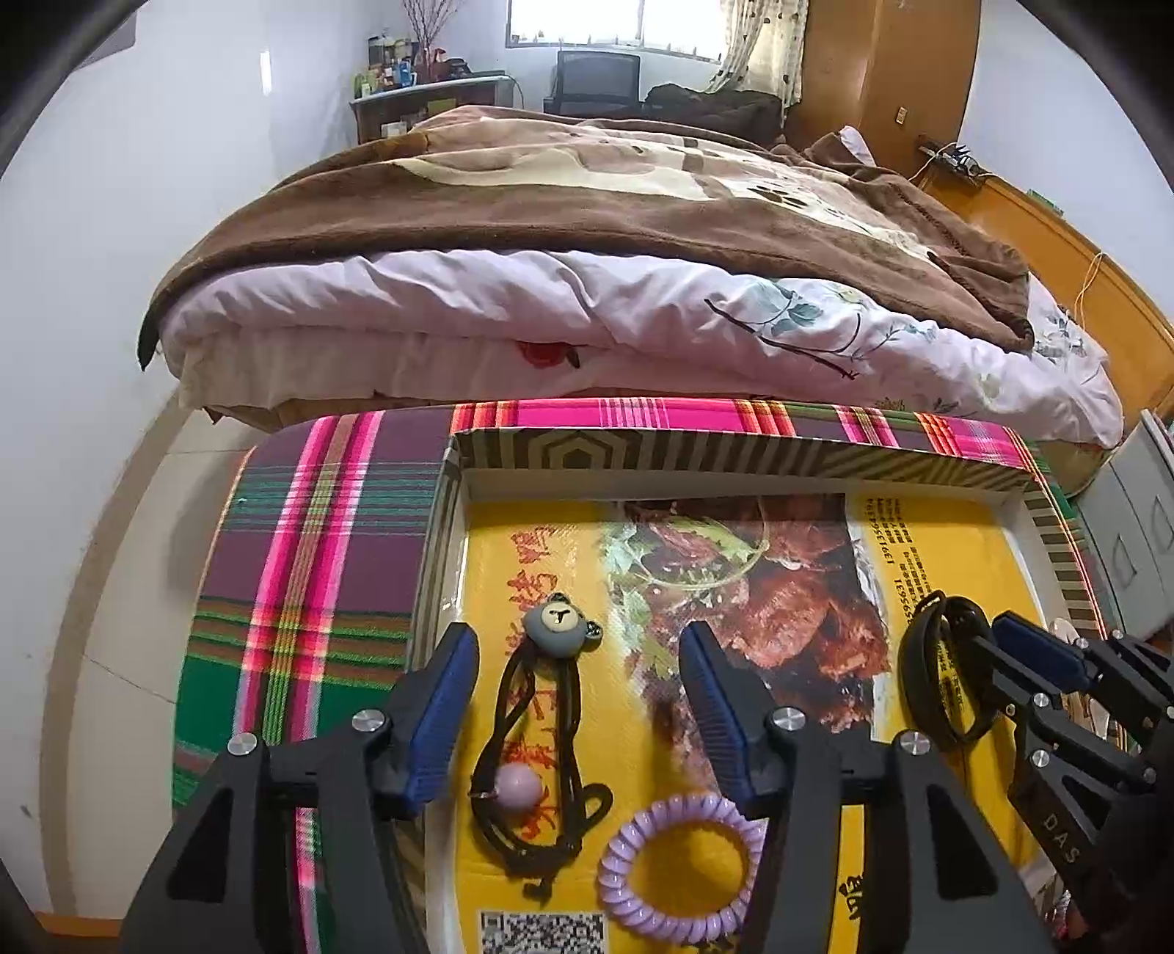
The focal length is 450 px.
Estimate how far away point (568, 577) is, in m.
0.161
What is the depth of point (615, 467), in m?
0.171
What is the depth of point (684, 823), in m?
0.109
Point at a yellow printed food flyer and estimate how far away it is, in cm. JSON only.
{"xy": [808, 588], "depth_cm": 16.0}
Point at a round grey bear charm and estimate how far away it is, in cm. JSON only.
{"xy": [556, 624], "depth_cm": 13.7}
